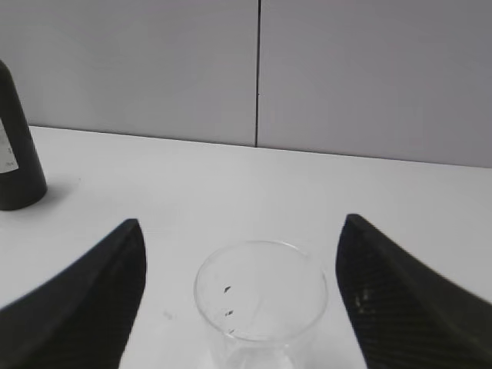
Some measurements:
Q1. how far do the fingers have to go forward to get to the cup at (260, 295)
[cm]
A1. Something like 13.6 cm.

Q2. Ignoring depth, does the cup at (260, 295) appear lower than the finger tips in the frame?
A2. Yes.

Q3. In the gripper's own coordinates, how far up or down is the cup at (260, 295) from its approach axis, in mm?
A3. You'd move 145 mm down.

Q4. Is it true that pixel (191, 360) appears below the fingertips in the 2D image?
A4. Yes.

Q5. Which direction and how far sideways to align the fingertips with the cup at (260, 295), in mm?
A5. 16 mm right, approximately.

